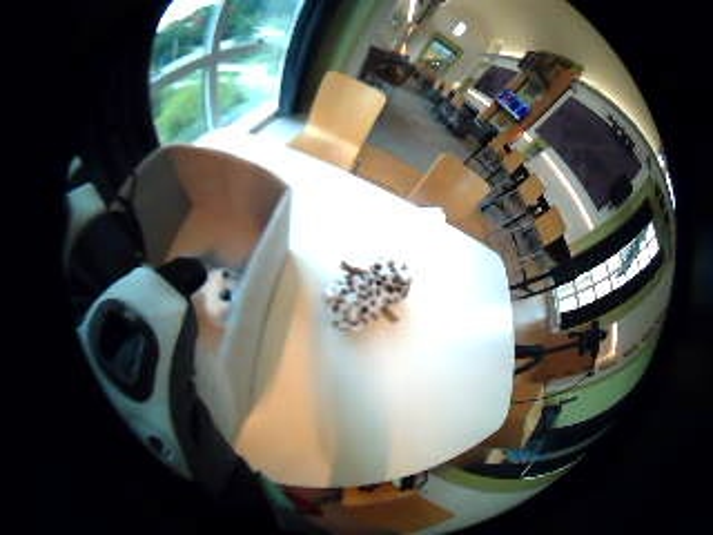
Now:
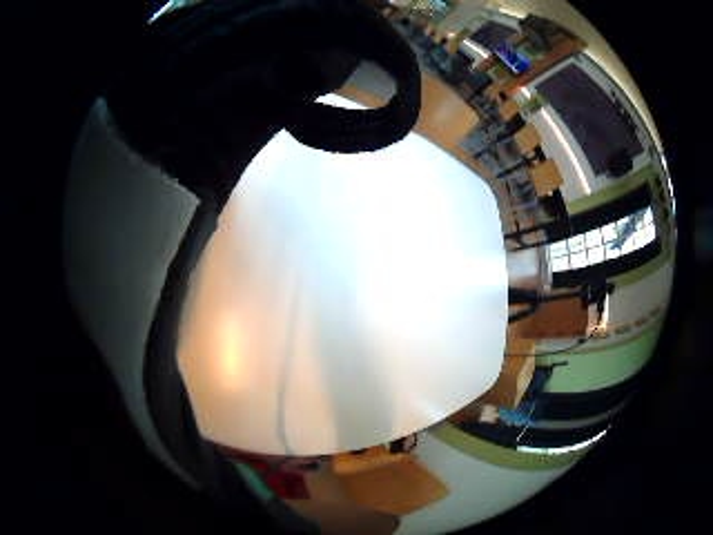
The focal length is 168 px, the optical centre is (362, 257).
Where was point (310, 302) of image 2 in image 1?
[380, 381]
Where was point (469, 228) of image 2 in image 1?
[480, 309]
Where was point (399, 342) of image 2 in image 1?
[430, 400]
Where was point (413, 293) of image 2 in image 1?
[441, 366]
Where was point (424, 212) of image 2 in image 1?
[450, 306]
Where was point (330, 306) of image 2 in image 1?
[392, 382]
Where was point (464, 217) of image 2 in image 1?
[477, 301]
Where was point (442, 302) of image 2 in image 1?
[459, 369]
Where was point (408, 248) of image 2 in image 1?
[440, 335]
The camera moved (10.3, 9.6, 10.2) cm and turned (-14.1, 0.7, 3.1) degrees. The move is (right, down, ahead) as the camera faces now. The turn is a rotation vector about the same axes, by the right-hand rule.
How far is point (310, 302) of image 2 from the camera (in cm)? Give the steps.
In image 1: (380, 381)
Lens distortion: too large to triangulate
Depth ≈ 20.1 cm
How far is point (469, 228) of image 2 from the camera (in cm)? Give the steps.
In image 1: (480, 309)
Lens distortion: too large to triangulate
Depth ≈ 34.7 cm
